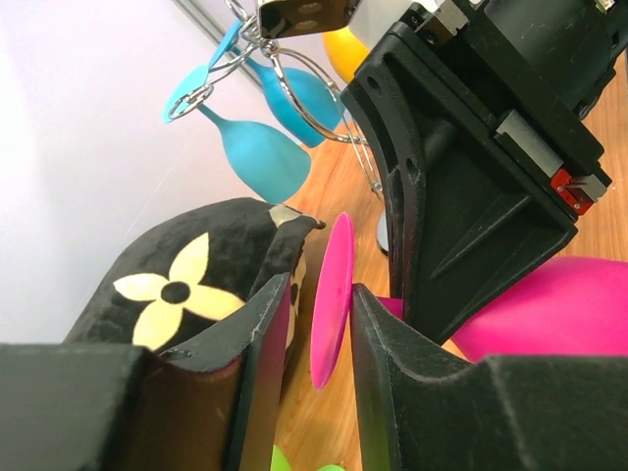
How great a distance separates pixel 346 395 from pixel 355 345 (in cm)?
37.8

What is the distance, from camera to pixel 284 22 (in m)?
0.16

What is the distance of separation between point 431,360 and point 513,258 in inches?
3.87

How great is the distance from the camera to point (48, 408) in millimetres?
31

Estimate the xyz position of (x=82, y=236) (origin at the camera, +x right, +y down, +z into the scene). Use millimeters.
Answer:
(-419, -4, 671)

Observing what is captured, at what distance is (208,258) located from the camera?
19.06 inches

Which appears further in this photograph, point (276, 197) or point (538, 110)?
point (276, 197)

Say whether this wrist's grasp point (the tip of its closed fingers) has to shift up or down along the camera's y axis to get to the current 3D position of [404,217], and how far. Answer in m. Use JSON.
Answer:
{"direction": "up", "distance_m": 0.027}

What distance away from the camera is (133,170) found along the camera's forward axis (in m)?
0.75

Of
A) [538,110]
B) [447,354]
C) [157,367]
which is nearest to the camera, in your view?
[157,367]

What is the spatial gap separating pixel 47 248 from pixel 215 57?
0.44 m

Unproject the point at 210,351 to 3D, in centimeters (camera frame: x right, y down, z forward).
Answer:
(-2.2, 2.2, 7.5)

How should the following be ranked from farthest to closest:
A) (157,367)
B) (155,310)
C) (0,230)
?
(0,230)
(155,310)
(157,367)

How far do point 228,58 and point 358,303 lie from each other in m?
0.42

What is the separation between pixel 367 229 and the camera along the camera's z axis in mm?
629

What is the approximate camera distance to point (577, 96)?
140mm

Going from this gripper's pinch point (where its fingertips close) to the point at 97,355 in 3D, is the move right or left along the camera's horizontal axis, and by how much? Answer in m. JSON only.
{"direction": "left", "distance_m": 0.019}

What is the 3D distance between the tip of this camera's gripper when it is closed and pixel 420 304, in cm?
4.2

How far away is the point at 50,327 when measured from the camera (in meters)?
0.62

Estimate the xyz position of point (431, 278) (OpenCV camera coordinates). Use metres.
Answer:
(0.044, 0.016, 0.152)

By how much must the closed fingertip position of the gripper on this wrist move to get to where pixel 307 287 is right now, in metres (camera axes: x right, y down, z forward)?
(-0.020, 0.062, 0.495)

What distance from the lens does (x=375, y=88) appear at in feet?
0.45

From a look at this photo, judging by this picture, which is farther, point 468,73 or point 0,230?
point 0,230

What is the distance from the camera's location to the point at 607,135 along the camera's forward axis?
427 mm

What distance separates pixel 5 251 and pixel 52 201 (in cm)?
10.5

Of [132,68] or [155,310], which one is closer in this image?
[155,310]

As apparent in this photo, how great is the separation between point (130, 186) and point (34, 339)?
0.31 meters
